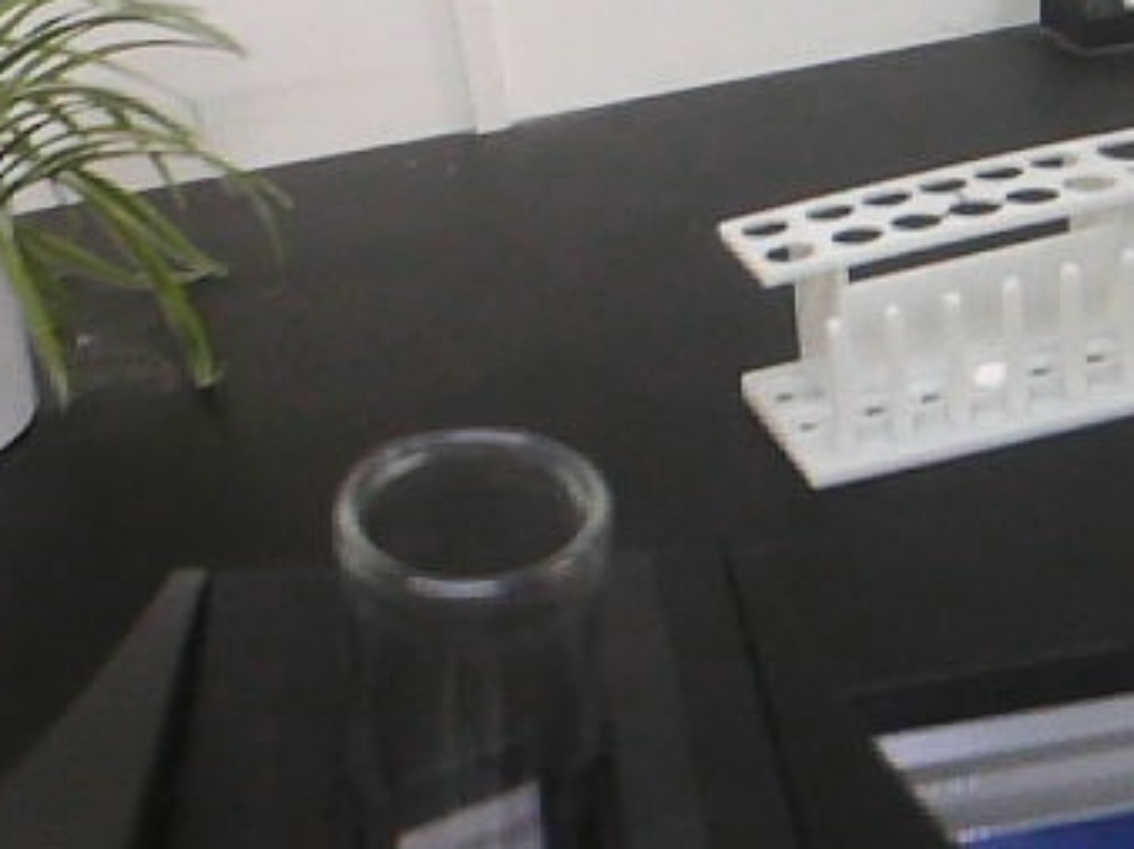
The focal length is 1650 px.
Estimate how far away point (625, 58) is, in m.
1.283
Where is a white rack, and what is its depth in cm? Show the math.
Location: (1038, 337)
Opposite edges: (960, 167), (1021, 438)
Apparent size = √((1021 - 960)² + (438 - 167)²) = 278 px
Physical size ≈ 13.2 cm
Distance = focal length · physical size / apparent size = 1650 · 13.2 / 278 = 78.3 cm
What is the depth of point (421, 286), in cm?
102.2
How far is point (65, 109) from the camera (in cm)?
90.5
